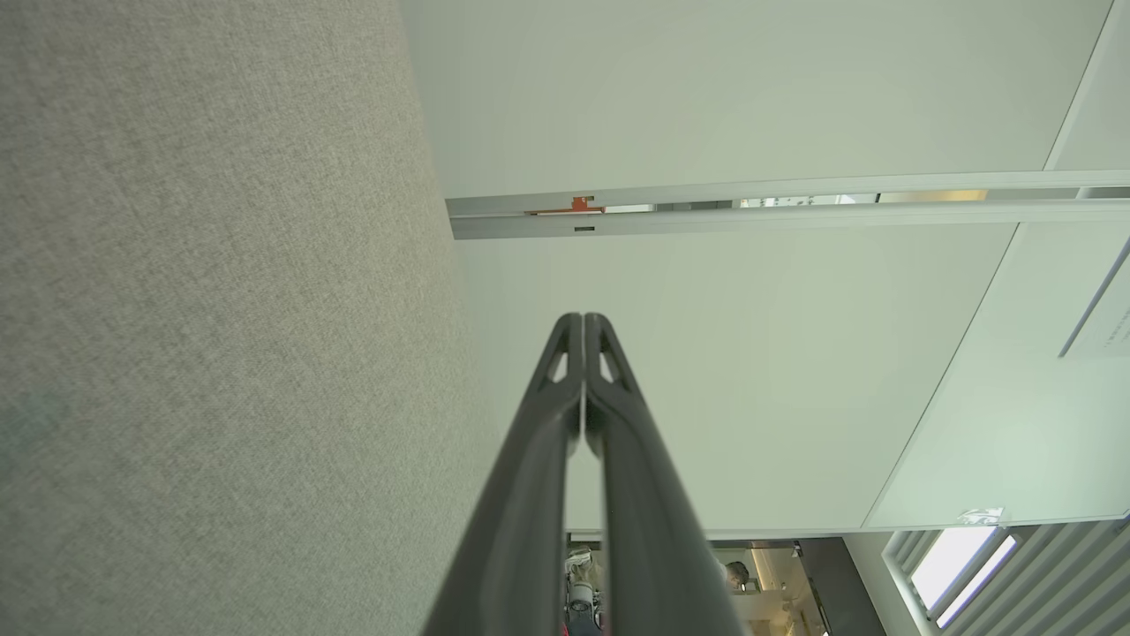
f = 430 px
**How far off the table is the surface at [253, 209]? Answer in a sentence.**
The surface at [253, 209] is 0.000 m above the table.

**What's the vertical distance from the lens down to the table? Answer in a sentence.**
The camera is 0.153 m above the table.

